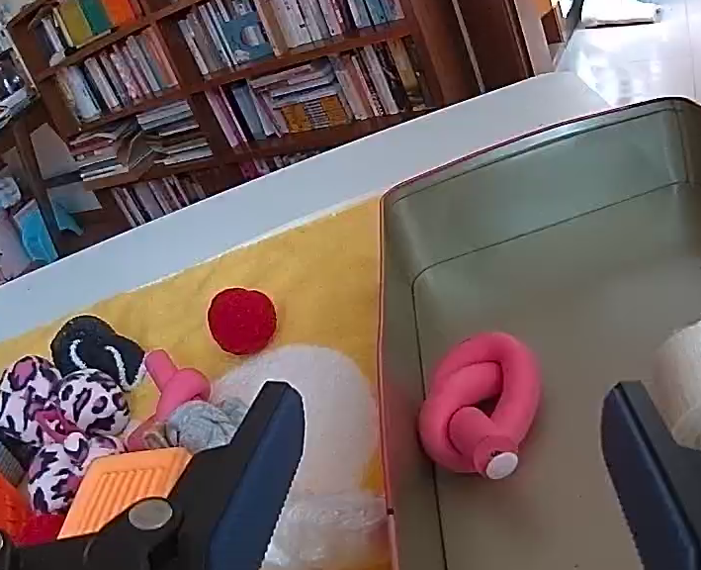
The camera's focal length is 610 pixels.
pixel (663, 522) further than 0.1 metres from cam No.
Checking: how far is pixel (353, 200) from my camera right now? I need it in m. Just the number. 0.46
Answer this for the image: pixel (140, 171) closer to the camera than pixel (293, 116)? No.
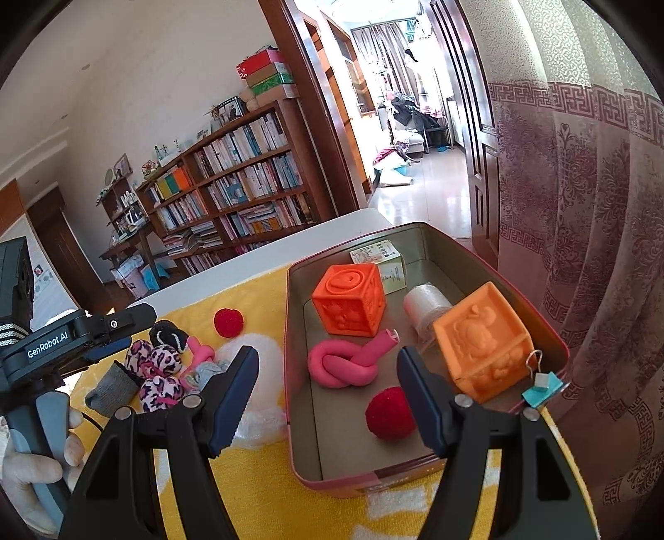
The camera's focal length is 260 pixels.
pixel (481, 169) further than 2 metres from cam No.
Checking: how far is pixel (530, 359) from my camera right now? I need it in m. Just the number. 0.10
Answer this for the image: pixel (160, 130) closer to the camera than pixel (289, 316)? No.
